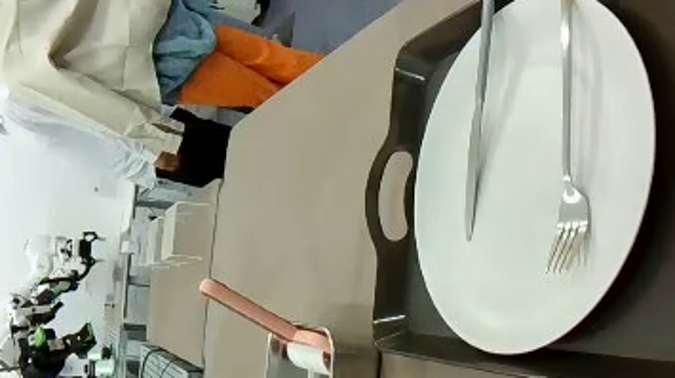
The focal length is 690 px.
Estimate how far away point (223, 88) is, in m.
2.204
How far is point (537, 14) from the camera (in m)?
0.476
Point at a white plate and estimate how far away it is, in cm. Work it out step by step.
Position in the image: (495, 293)
Edge pixels: (502, 352), (559, 39)
Span in the image = √((559 - 502)² + (352 - 39)²) = 318 px
Physical span ≈ 22.1 cm
Depth = focal length × physical span / span in the image = 690 × 22.1 / 318 = 48.0 cm
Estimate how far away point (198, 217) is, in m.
2.151
